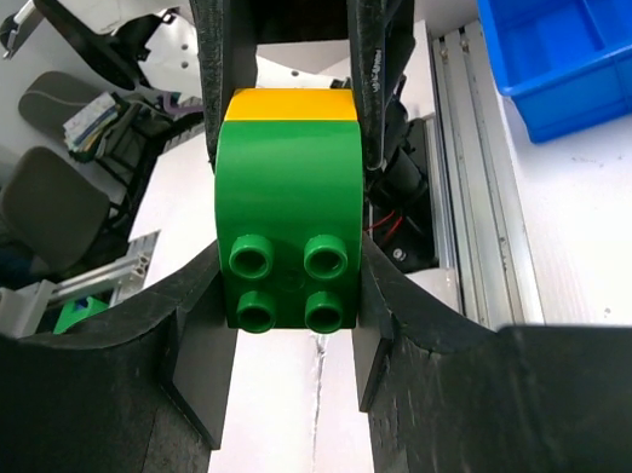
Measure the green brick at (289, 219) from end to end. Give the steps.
Real span ≈ 5.0 cm
Endpoints: (289, 121), (289, 327)
Span in pixels = 327 − 121 = 206 px
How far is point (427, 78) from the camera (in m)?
0.61
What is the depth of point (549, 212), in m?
0.42
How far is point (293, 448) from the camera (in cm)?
44.4
